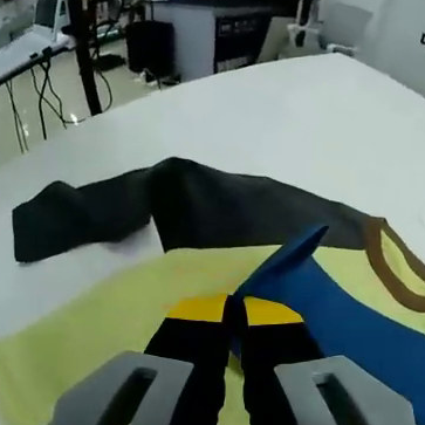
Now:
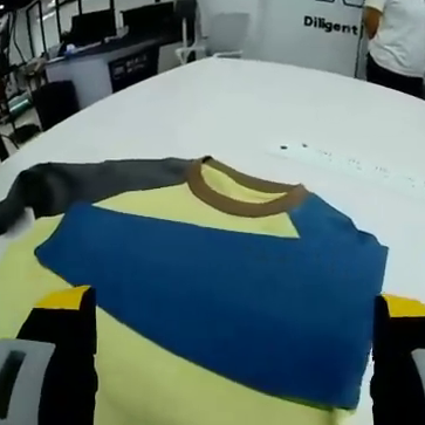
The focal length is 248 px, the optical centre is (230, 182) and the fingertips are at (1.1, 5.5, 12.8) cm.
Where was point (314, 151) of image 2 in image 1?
out of view
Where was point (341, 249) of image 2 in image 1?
out of view
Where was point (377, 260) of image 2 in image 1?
out of view
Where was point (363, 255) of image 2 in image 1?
out of view
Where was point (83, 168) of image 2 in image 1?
[237, 180]
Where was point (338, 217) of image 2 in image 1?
out of view
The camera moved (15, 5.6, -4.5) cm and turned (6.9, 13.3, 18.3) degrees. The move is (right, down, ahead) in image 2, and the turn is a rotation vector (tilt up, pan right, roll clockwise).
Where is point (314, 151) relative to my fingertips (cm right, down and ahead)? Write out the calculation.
Same point in image 1: out of view, so can't triangulate
Depth by eye ≈ 34.0 cm
Right of the camera ≈ 12.1 cm
Down from the camera ≈ -4.4 cm
Offset = (right, down, depth) - fingertips = (12.1, -4.4, 34.0) - (1.1, 5.5, 12.8) = (11.0, -9.9, 21.2) cm
Between the fingers? no
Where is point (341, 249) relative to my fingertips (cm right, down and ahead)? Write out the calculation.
Same point in image 1: out of view, so can't triangulate
Depth by eye ≈ 19.9 cm
Right of the camera ≈ 9.9 cm
Down from the camera ≈ 6.0 cm
Offset = (right, down, depth) - fingertips = (9.9, 6.0, 19.9) - (1.1, 5.5, 12.8) = (8.8, 0.5, 7.1) cm
Between the fingers? no
